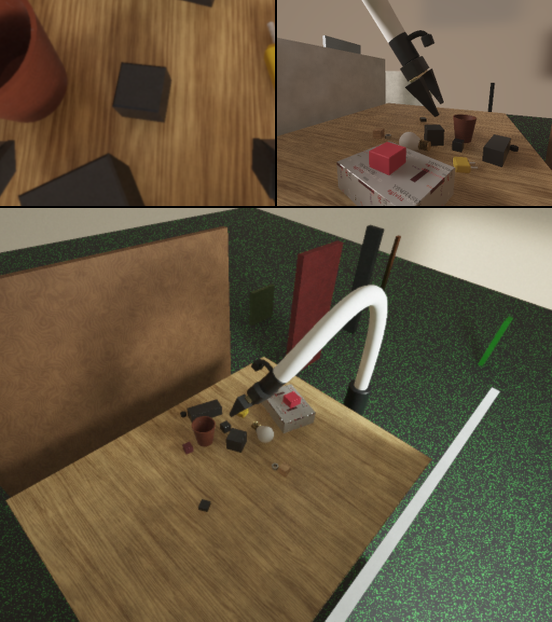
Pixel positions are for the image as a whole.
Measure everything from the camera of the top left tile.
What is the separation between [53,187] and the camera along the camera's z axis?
0.756ft

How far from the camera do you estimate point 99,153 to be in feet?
0.929

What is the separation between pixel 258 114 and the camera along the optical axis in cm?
27.0

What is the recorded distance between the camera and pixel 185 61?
0.944 ft

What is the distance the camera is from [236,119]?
0.892 feet

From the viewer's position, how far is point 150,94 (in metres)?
0.258

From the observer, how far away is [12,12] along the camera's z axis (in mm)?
262
